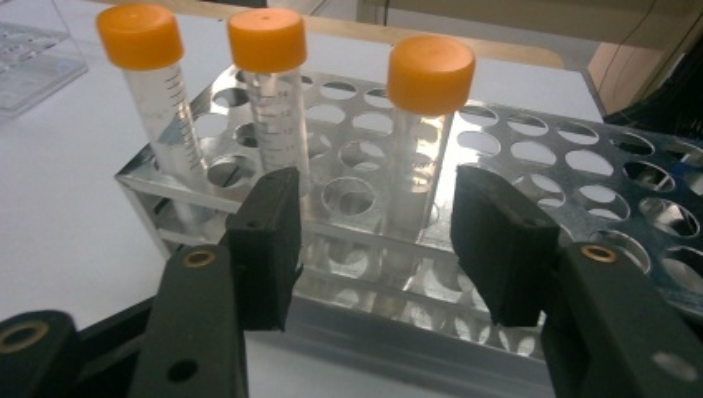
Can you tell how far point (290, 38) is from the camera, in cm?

Estimated at 9.5 cm.

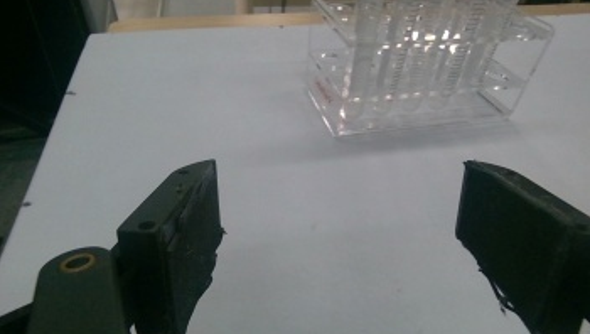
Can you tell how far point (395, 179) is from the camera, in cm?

Estimated at 23.6 cm.

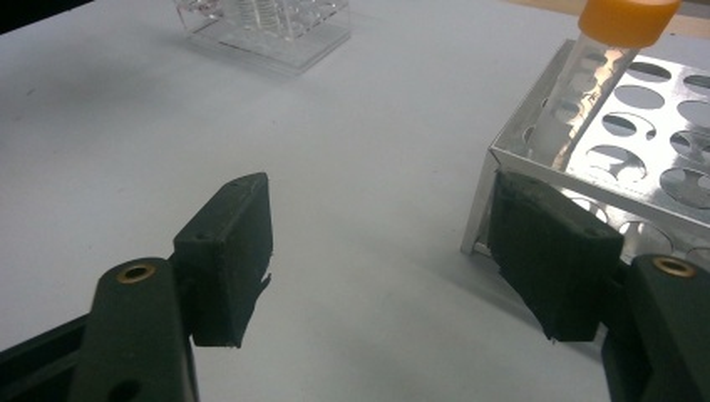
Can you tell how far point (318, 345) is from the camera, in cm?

Estimated at 16.5 cm.

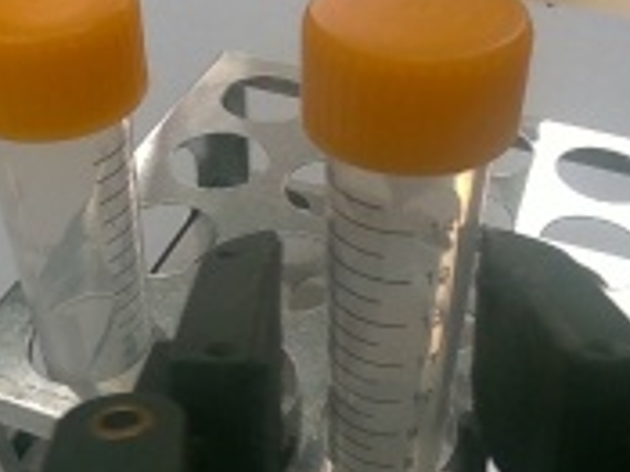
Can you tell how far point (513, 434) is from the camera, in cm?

Estimated at 8.4 cm.

